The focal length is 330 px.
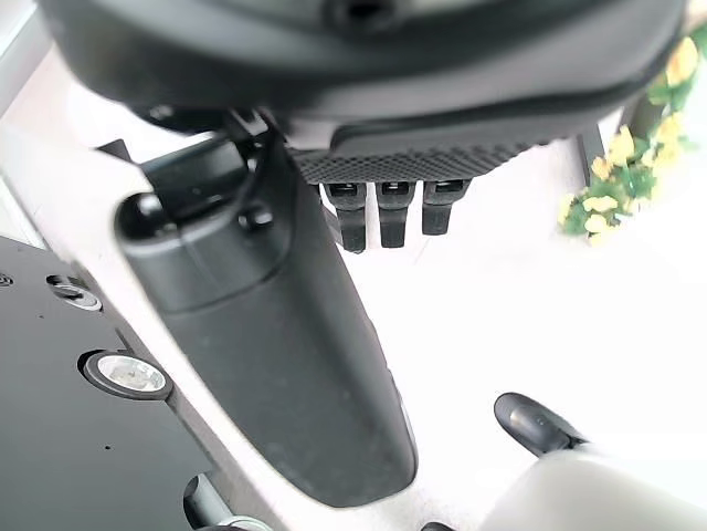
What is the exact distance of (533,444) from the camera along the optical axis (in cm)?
46.7

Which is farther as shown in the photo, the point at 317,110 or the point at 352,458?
the point at 352,458

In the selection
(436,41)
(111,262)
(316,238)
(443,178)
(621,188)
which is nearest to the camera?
(436,41)

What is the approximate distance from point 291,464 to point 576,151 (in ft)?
2.347

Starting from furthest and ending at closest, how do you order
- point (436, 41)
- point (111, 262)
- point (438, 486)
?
point (111, 262) > point (438, 486) > point (436, 41)

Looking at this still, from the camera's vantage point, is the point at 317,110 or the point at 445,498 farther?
the point at 445,498

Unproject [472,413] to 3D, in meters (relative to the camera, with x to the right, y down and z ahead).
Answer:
(0.200, 0.226, 0.546)

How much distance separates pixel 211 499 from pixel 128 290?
0.757 meters

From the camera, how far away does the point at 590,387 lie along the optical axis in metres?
0.494

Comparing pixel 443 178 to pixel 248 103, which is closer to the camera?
pixel 248 103

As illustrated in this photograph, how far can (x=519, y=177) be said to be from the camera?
2.040ft

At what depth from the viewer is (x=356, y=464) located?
0.253 feet

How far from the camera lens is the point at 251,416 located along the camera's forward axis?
0.065 metres

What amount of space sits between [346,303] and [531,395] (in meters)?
0.568

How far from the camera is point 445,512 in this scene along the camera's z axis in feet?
1.699

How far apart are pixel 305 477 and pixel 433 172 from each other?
0.275ft

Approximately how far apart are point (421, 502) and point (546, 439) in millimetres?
224

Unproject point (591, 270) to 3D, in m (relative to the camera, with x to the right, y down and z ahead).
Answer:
(0.390, -0.010, 0.535)

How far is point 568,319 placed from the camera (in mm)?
530

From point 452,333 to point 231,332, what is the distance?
58.2 centimetres

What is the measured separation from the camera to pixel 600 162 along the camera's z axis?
1.289 ft

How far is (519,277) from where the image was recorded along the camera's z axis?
1.890 ft

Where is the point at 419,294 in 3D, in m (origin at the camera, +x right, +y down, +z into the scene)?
(0.131, 0.035, 0.638)
